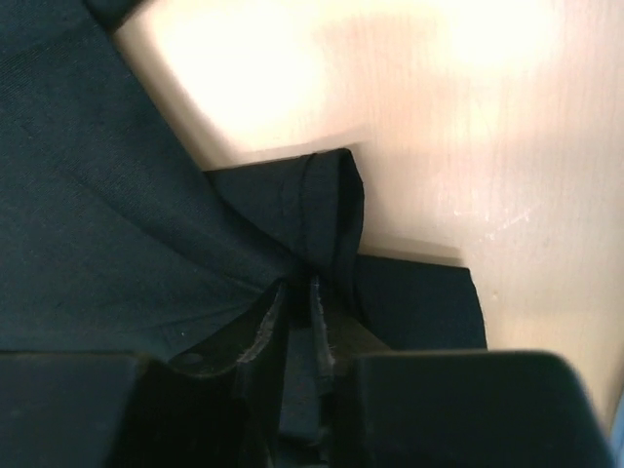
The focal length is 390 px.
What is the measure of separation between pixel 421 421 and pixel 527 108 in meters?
0.11

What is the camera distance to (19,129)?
0.14 metres

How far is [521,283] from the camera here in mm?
135

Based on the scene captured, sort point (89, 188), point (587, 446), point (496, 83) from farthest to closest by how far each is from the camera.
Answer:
point (89, 188), point (496, 83), point (587, 446)

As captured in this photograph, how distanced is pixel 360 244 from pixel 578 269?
0.244ft

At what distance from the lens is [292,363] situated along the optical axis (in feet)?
0.49

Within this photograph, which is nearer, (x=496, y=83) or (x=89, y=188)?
(x=496, y=83)

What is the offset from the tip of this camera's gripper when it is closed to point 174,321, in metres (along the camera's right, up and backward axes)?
(-0.051, -0.015, -0.007)

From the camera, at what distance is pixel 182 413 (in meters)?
0.04

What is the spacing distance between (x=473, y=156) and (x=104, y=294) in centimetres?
14.7

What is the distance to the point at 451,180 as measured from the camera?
126 mm

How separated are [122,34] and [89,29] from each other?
1.0 centimetres

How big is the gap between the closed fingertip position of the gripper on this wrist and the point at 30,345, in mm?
128

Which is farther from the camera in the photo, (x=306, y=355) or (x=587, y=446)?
(x=306, y=355)

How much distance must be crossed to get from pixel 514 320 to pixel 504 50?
0.09 m

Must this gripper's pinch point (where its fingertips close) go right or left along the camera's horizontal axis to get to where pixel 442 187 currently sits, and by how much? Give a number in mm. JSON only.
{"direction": "right", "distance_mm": 48}

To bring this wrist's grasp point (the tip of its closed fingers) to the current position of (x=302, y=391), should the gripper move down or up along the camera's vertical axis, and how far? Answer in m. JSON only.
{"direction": "down", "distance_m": 0.043}

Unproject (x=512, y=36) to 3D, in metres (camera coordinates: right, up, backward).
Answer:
(0.057, 0.057, -0.109)

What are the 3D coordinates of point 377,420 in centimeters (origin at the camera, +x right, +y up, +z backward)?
(0.5, -1.5, -3.1)

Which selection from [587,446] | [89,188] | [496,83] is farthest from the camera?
[89,188]

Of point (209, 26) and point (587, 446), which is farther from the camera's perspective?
point (209, 26)

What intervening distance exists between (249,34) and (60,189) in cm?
8.9

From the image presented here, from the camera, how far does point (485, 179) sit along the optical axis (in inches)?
4.89

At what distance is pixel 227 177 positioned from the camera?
0.14 metres

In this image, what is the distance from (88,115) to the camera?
0.13m

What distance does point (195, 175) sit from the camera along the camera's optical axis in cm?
13.5

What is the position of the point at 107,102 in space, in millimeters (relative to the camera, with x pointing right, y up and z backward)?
(-70, 45, -131)
